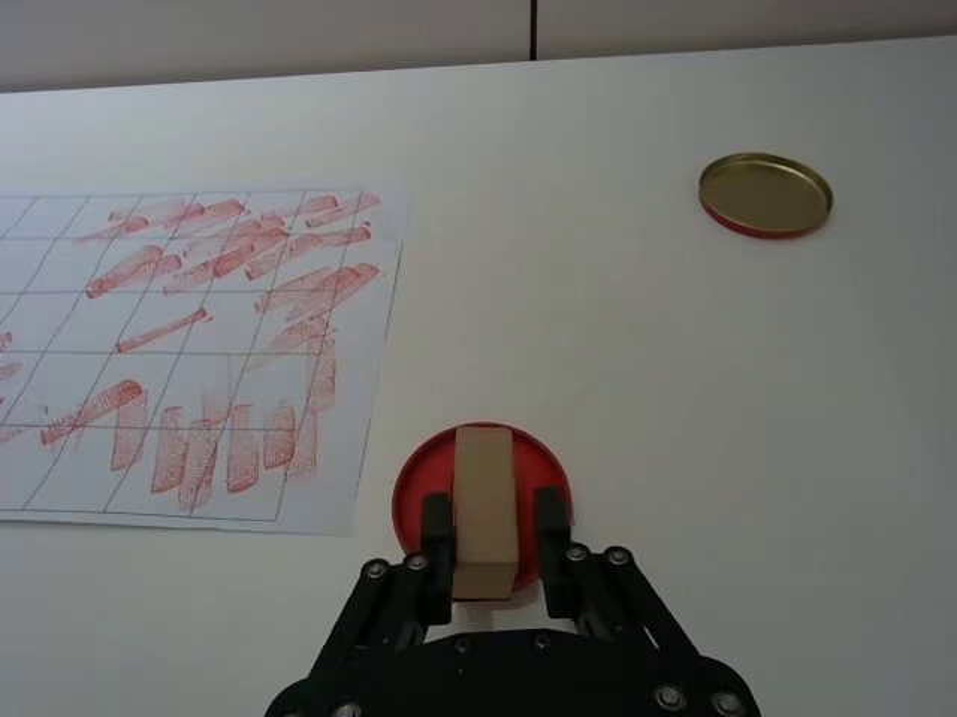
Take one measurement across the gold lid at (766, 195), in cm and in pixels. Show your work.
Actual size ≈ 6.8 cm
Endpoints: (699, 195), (832, 195)
Size in pixels = 832 - 699 = 133 px
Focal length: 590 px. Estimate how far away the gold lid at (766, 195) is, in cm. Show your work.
Depth = focal length × actual size / size in pixels = 590 × 6.8 / 133 = 30.2 cm
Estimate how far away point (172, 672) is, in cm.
18.9
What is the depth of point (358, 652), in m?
0.121
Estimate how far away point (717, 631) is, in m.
0.189
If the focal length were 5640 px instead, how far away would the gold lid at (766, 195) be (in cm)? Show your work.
Depth = focal length × actual size / size in pixels = 5640 × 6.8 / 133 = 288.4 cm
